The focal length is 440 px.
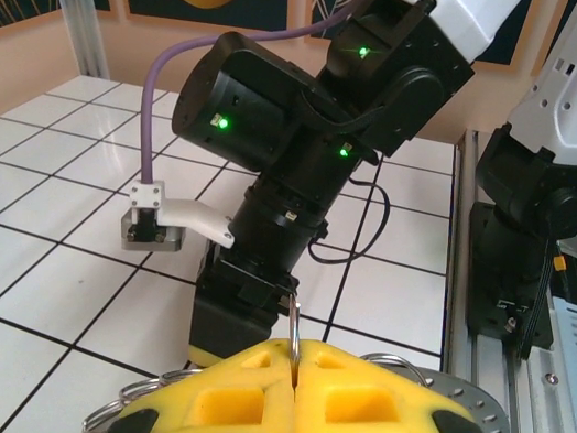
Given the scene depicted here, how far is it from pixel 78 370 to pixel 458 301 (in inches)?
13.49

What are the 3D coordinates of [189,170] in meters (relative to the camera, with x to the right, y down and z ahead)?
(-0.133, -0.062, 0.583)

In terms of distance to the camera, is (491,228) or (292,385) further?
(491,228)

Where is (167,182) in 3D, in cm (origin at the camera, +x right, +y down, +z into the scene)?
(-15.6, -4.4, 56.1)

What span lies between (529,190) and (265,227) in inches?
8.99

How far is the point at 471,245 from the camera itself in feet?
1.548

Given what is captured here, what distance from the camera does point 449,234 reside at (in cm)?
50.3

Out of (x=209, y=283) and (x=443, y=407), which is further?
(x=209, y=283)

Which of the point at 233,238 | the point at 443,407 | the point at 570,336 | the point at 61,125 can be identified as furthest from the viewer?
the point at 61,125

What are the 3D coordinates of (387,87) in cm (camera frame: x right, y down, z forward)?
(5.5, -7.2, 24.1)

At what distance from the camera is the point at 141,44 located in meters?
0.819

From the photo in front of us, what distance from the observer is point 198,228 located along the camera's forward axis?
0.953 feet

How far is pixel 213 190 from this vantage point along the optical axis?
0.549 metres

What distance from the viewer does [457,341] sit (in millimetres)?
387

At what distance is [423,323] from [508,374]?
78 mm

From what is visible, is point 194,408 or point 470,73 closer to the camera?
point 194,408

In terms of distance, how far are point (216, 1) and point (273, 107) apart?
578mm

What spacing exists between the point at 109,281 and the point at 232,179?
8.27 inches

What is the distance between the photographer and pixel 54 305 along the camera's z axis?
15.75 inches

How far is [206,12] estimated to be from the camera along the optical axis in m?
0.742

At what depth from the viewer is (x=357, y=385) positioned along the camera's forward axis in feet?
0.238

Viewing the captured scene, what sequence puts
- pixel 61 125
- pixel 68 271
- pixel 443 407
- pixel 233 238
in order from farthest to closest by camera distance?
pixel 61 125 > pixel 68 271 > pixel 233 238 > pixel 443 407

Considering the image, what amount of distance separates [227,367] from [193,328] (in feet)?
0.748
